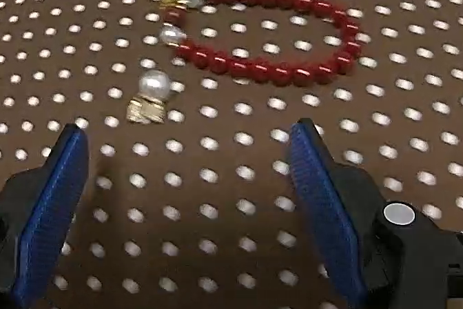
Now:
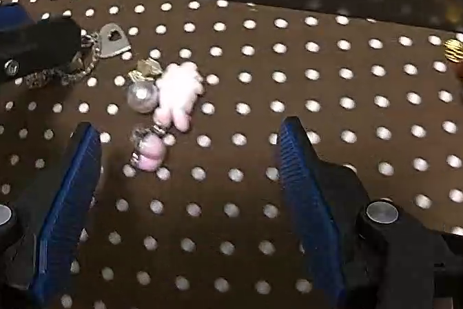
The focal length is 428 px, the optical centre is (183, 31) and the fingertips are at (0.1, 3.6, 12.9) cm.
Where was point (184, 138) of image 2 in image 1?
out of view
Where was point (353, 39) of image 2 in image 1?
[87, 3]
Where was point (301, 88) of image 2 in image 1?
[40, 42]
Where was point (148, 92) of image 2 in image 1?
out of view
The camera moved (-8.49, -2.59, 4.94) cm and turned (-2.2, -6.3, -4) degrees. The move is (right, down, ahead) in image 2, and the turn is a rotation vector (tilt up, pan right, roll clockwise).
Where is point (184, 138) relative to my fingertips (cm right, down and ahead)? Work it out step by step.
In image 1: out of view, so can't triangulate
Estimated depth ≈ 14.2 cm
Right of the camera = (x − centre x) × depth ÷ focal length = (184 − 183) × 14.2 ÷ 428 = 0.0 cm
Down from the camera = (y − centre y) × depth ÷ focal length = (138 − 31) × 14.2 ÷ 428 = 3.5 cm
From the fingertips = (right, down, depth) − fingertips = (0.0, 3.5, 14.2) − (0.1, 3.6, 12.9) = (-0.1, -0.1, 1.3) cm
If I closed now, would that point be between the fingertips? maybe
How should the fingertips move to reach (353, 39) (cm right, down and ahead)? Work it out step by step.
In image 1: (87, 3)
Lens distortion: significant, but it mostly cancels in the depth
With the camera's turn undone = (87, 3) rotated by (2.2, 6.3, 4) degrees = (138, -18)
Parallax in x = 138 − 353 = -215 px
Pixels from centre = 138 − 183 = -45 px
Depth = (focal length × move right − pixels from centre × move ahead) ÷ parallax = (428 × (-8.49) − (-45) × 4.94) ÷ (-215) = (-3633.72 − (-222.3)) ÷ (-215) = -3411.42 ÷ (-215) = 15.9 cm
Right of the camera ≈ 6.7 cm
Down from the camera ≈ 0.3 cm
From the fingertips = (right, down, depth) − fingertips = (6.7, 0.3, 15.9) − (0.1, 3.6, 12.9) = (6.6, -3.3, 3.0) cm
If I closed now, would that point be between the fingertips? no
